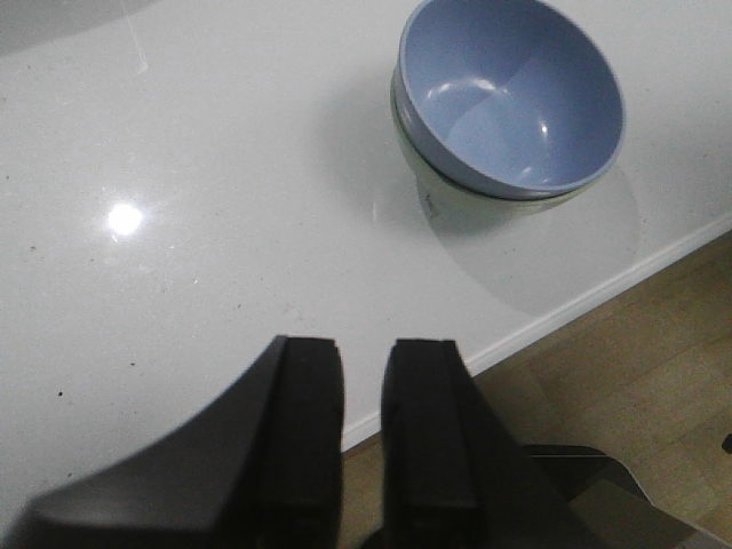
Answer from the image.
Is it the point at (x=8, y=225) or the point at (x=658, y=368) that's farther from the camera?
(A) the point at (x=658, y=368)
(B) the point at (x=8, y=225)
(A) the point at (x=658, y=368)
I'd like the distance from the camera to the point at (x=136, y=129).
(A) 715 mm
(B) 1402 mm
(C) 364 mm
(C) 364 mm
What's the camera's distance to the point at (x=516, y=390)?
(A) 1127 mm
(B) 692 mm
(C) 1837 mm
(D) 2994 mm
(A) 1127 mm
Please report the distance between the lens and the point at (x=694, y=344).
(A) 612 mm
(B) 313 mm
(C) 2351 mm
(D) 1200 mm
(D) 1200 mm
Tell me the distance between the camera and the point at (x=670, y=175).
(A) 588 mm
(B) 374 mm
(B) 374 mm
Report the depth value at the point at (x=450, y=236).
(A) 833 mm
(B) 347 mm
(C) 538 mm
(D) 224 mm
(B) 347 mm
how far is it the point at (x=670, y=175) to the point at (x=136, y=129)
(A) 1355 mm
(B) 351 mm
(C) 179 mm
(D) 690 mm
(B) 351 mm
